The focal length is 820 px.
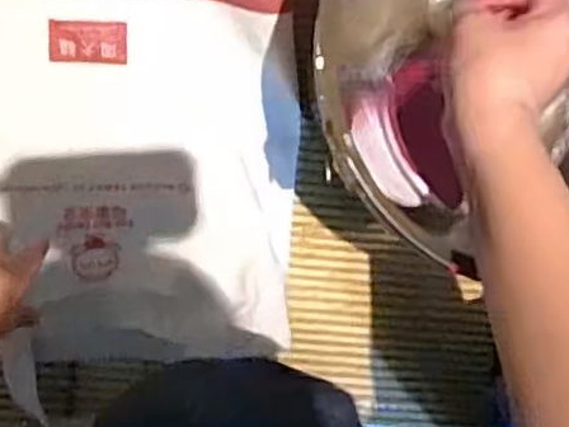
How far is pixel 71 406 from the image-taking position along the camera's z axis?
0.622 m

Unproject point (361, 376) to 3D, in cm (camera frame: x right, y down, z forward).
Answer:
(6.2, 13.4, 68.4)

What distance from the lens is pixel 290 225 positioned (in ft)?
2.156

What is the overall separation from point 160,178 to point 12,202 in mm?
114

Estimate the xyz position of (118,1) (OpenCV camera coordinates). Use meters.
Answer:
(-0.124, -0.159, 0.608)

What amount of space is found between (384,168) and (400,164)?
0.011 meters

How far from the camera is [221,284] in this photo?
0.626m

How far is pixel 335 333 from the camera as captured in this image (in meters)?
0.672

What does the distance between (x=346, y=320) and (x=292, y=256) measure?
7.1 cm

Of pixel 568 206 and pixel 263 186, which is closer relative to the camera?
pixel 568 206

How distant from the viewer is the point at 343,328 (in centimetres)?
67.6

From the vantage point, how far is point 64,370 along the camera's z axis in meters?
0.621

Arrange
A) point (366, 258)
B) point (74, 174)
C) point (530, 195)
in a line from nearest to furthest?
point (530, 195), point (74, 174), point (366, 258)

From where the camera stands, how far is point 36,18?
0.594m

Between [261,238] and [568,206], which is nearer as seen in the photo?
[568,206]

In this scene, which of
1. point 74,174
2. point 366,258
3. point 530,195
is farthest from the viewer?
point 366,258

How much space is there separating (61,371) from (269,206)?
8.13 inches

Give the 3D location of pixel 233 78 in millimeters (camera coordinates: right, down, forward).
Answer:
(-40, -104, 632)

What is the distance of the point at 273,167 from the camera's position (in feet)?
2.128

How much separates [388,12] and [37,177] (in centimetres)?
28.4

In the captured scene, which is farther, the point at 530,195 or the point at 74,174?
the point at 74,174

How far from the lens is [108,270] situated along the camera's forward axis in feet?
2.036

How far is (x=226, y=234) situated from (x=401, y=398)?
0.211m
